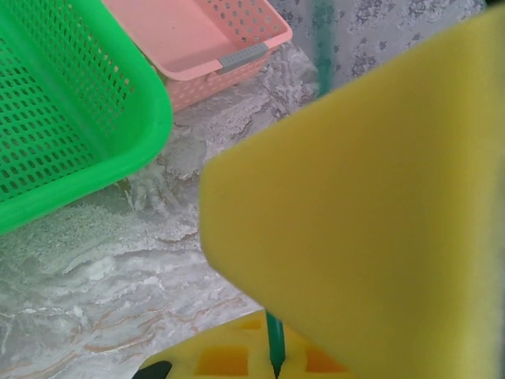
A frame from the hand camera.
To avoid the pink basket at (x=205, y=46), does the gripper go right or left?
right
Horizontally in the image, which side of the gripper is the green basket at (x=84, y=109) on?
left
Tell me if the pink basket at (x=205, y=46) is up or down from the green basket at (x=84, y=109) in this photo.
up
